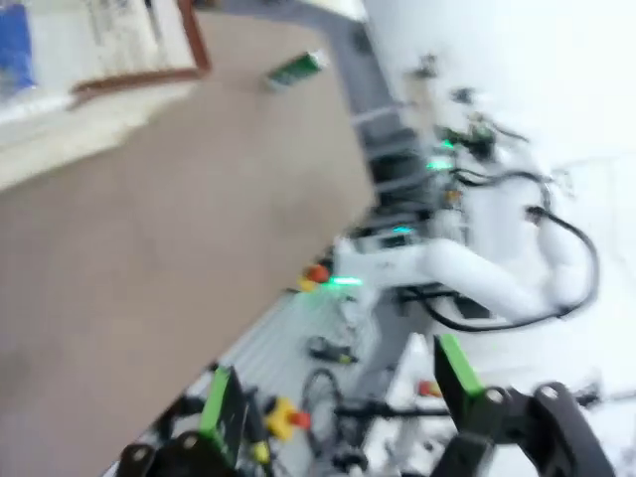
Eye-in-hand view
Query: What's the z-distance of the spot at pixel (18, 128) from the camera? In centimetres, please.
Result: 18.6 centimetres or so.
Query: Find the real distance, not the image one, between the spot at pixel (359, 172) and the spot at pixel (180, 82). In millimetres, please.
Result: Roughly 829 millimetres in a straight line.
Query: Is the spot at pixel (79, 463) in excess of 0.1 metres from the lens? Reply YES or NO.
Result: YES
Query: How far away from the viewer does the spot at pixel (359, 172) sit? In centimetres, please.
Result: I'd say 108.5 centimetres.
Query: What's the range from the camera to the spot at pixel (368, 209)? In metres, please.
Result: Around 1.094 metres.
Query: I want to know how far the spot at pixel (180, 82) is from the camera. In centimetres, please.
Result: About 30.0 centimetres.
